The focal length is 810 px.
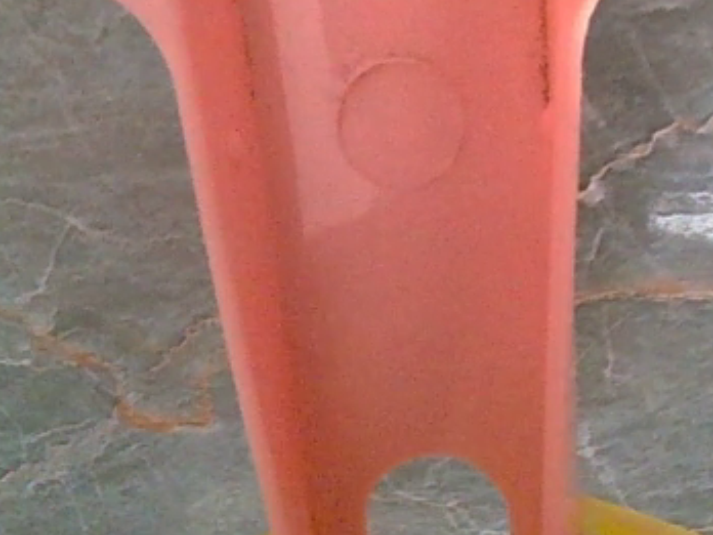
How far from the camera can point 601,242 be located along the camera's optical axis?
9.5cm

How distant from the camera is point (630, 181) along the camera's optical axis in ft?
0.299

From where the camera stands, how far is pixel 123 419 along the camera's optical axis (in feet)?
0.385

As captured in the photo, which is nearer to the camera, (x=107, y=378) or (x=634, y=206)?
(x=634, y=206)

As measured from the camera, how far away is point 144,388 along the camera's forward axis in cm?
11.4

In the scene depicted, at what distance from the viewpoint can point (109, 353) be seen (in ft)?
0.367

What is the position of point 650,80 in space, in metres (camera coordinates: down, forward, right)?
(-0.020, 0.085, 0.032)

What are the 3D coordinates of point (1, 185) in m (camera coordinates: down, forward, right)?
(-0.010, 0.101, -0.043)

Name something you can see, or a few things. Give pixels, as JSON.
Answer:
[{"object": "pink dustpan", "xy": [400, 162]}]

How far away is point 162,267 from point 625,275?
5.8 centimetres

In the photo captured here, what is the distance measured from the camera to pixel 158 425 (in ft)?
0.384

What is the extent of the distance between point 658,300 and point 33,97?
0.078m

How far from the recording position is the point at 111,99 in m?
0.094

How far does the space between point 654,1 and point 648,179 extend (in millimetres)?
20

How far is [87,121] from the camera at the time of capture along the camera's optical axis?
9.6 centimetres

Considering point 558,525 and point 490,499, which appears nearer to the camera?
point 558,525

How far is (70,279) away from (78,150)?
0.018 m
